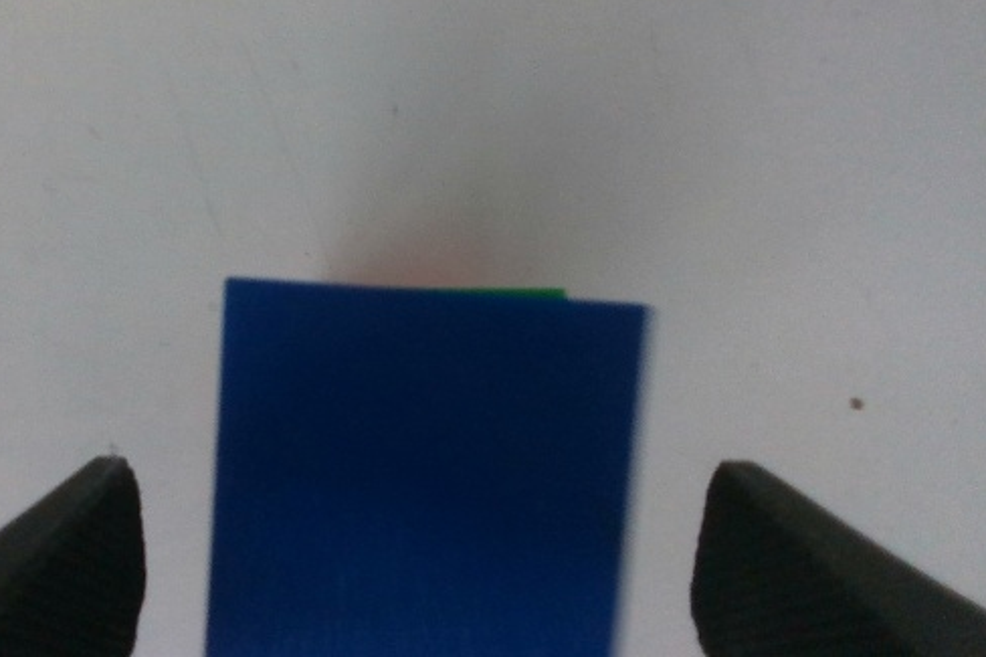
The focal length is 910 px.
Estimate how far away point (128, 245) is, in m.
0.27
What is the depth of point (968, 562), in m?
0.27
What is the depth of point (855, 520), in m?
0.27
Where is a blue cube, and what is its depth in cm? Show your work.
Position in the image: (423, 465)
Edge pixels: (217, 467), (628, 489)
Size in pixels = sqrt((628 - 217)^2 + (489 - 467)^2) = 412 px
Actual size: about 7.3 cm
Depth = focal length * actual size / size in pixels = 910 * 7.3 / 412 = 16.1 cm
